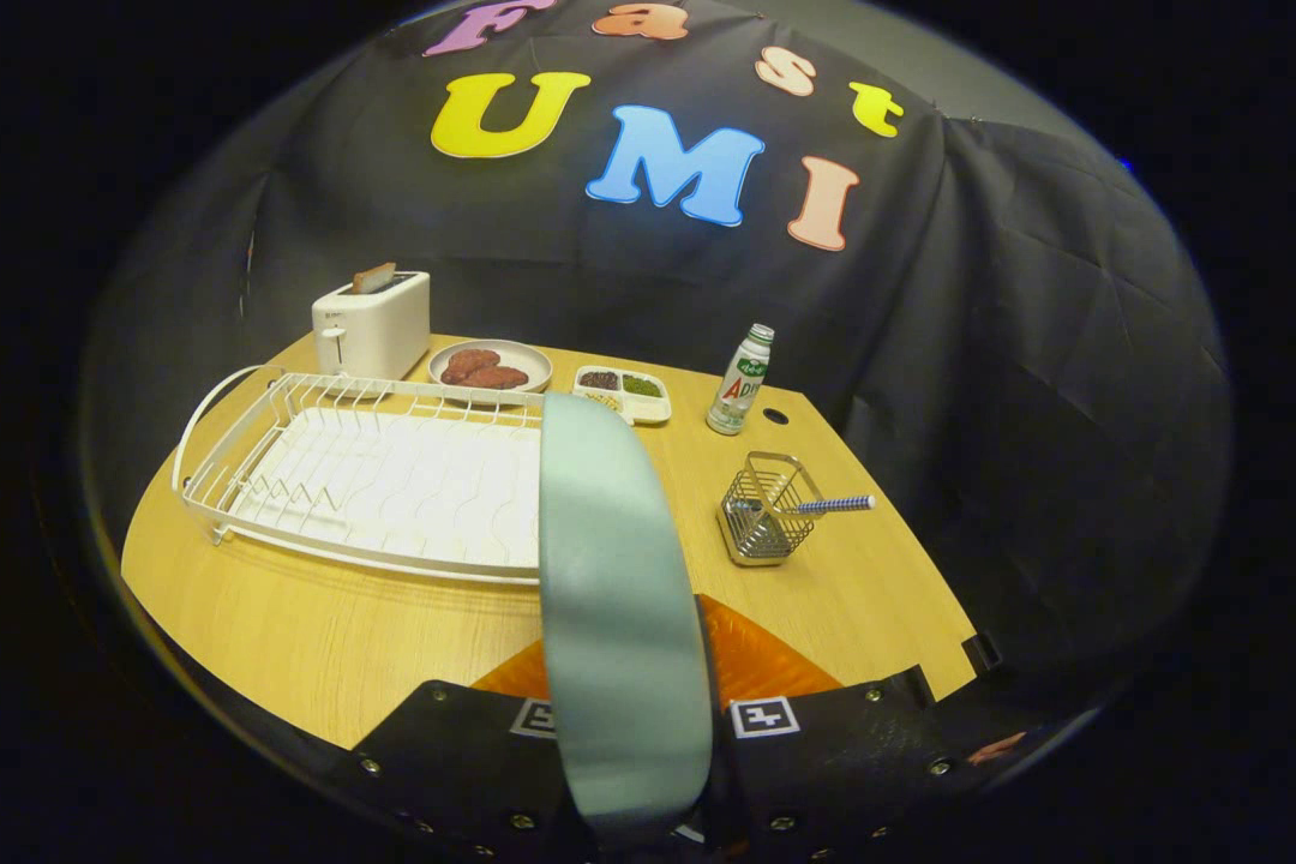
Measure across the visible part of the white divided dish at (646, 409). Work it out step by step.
Physical size ≈ 16.8 cm
Opposite edges: (573, 387), (670, 404)
Apparent size = sqrt((670 - 573)^2 + (404 - 387)^2) = 98 px
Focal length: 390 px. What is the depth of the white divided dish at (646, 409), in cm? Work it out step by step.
Depth = focal length * physical size / apparent size = 390 * 16.8 / 98 = 66.9 cm
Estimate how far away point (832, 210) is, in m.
0.77
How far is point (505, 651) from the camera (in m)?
0.25
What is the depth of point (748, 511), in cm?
43.7
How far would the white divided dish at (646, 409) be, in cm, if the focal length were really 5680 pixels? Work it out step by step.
Depth = focal length * physical size / apparent size = 5680 * 16.8 / 98 = 973.7 cm
